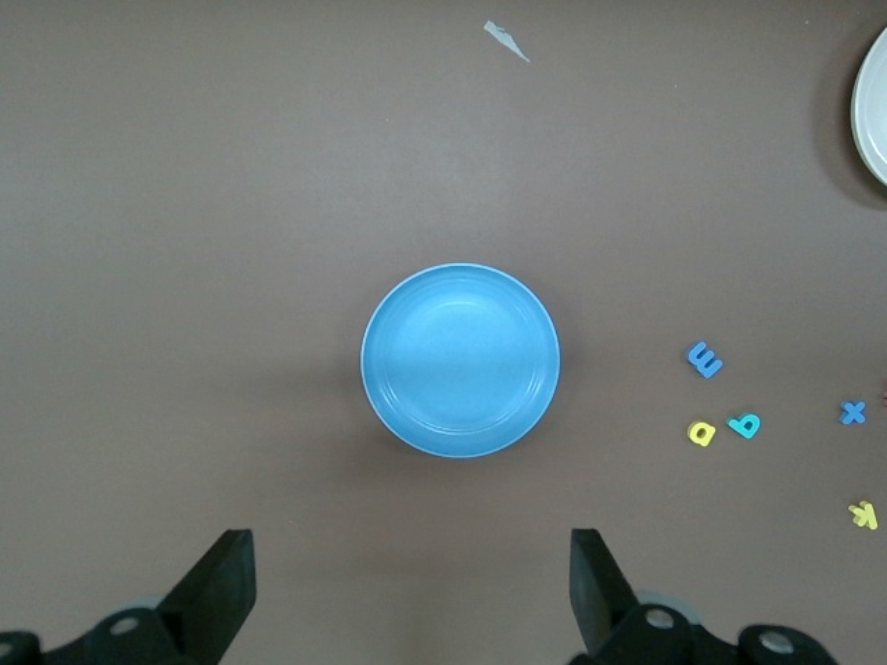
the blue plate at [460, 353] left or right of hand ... right
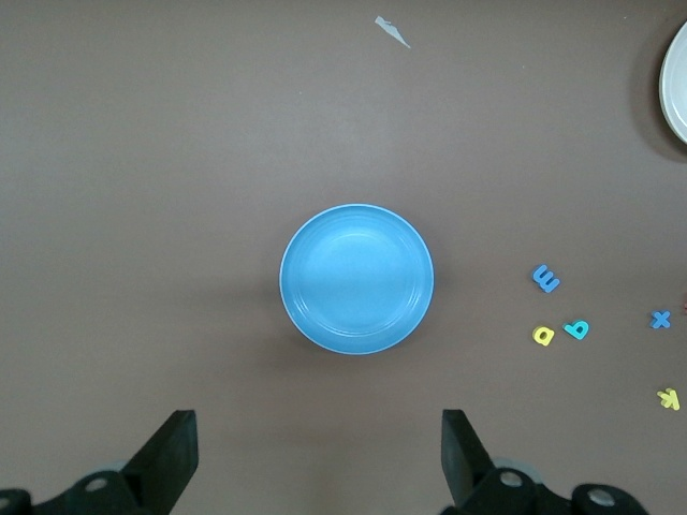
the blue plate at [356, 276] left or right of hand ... right
